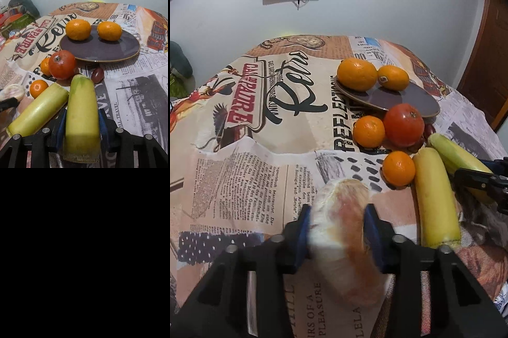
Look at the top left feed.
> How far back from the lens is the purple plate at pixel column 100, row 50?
approx. 211 millimeters
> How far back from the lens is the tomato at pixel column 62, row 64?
approx. 146 millimeters
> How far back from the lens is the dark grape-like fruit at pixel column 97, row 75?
approx. 161 millimeters
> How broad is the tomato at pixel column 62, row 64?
approx. 47 millimeters
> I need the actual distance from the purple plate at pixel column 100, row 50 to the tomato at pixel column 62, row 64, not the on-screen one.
approx. 109 millimeters
